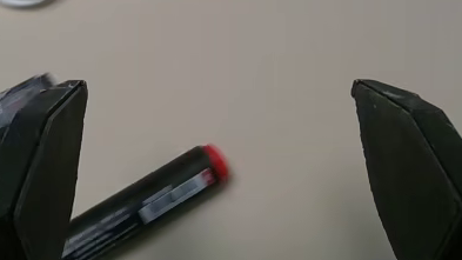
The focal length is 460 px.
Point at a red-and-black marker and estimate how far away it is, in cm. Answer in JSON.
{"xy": [160, 197], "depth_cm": 17.5}
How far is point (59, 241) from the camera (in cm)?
9.8
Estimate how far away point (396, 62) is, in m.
0.230
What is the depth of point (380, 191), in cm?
10.6
